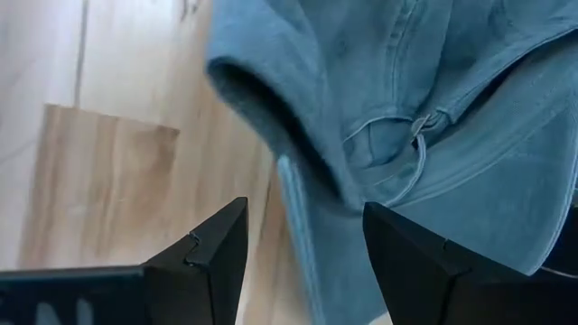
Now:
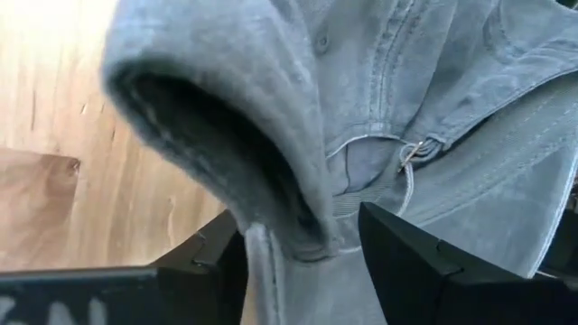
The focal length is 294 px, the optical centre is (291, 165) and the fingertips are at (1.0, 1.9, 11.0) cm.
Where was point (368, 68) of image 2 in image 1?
[380, 62]
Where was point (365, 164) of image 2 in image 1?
[386, 141]
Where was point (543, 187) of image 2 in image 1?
[555, 146]
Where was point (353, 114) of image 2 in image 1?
[371, 99]
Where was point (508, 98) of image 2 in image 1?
[497, 69]
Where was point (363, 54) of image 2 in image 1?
[376, 51]
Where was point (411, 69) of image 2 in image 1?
[418, 60]
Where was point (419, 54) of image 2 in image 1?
[424, 48]
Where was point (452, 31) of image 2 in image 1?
[455, 26]
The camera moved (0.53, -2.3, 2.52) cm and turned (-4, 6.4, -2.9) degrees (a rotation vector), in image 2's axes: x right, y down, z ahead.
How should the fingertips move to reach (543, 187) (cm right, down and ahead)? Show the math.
In image 1: (555, 146)
Lens distortion: small
Corrected for the turn = (555, 146) rotated by (4, -6.4, 2.9) degrees = (503, 139)
Shift in y = 139 − 187 = -48 px
Pixels from centre = 139 − 165 = -26 px
Depth = (focal length × move down − pixels from centre × move ahead) / shift = (294 × (-2.3) − (-26) × 2.52) / (-48) = (-676.2 − (-65.52)) / (-48) = -610.68 / (-48) = 12.7 cm
Right of the camera ≈ 11.1 cm
Down from the camera ≈ 1.0 cm
Offset = (right, down, depth) − fingertips = (11.1, 1.0, 12.7) − (1.0, 1.9, 11.0) = (10.1, -0.9, 1.7) cm
Would the fingertips close on that exact spot? no
